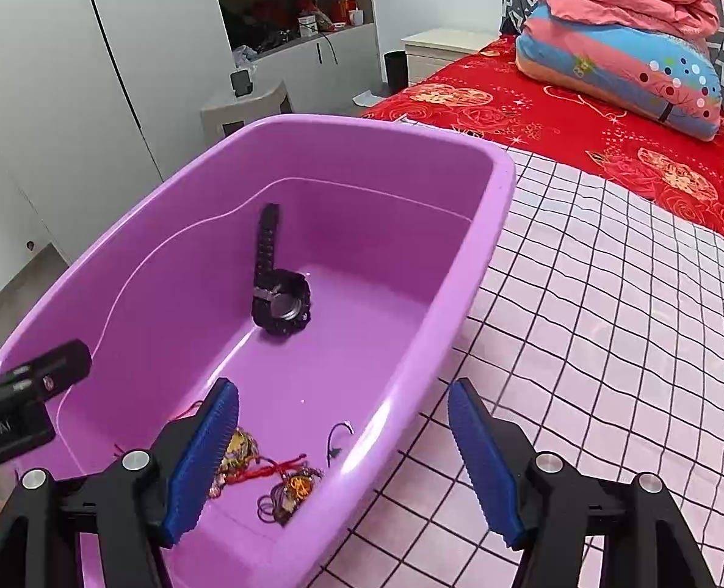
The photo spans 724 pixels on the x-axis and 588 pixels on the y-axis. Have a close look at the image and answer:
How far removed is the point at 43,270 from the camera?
1.402 meters

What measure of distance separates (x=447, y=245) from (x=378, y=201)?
2.94 inches

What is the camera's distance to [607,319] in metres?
0.360

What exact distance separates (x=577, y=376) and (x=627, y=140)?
682mm

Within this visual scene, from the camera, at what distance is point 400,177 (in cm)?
31.0

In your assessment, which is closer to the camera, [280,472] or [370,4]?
[280,472]

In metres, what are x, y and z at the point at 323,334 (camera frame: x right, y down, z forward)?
(-0.040, 0.042, 0.384)

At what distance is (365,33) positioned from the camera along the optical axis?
6.087 feet

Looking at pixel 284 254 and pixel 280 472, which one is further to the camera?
pixel 284 254

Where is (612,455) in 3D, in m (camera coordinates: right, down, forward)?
(0.234, 0.147, 0.266)

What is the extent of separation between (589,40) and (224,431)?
1.100 m

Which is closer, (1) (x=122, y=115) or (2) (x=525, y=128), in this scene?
(2) (x=525, y=128)

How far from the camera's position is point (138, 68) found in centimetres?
102.8

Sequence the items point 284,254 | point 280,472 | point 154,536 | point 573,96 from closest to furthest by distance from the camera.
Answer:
point 154,536 < point 280,472 < point 284,254 < point 573,96

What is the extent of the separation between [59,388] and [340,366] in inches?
10.59

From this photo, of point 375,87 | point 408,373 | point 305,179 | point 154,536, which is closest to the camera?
point 154,536

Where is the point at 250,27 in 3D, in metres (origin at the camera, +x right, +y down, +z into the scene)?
(-0.549, -1.370, 1.500)

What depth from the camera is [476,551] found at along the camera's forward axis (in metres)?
0.235

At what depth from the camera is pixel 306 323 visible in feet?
1.294

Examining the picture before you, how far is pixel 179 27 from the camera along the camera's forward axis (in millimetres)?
1057

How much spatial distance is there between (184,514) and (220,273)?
30.2cm

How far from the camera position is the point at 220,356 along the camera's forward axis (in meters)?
0.371

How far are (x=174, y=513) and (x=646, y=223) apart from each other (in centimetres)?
65.1
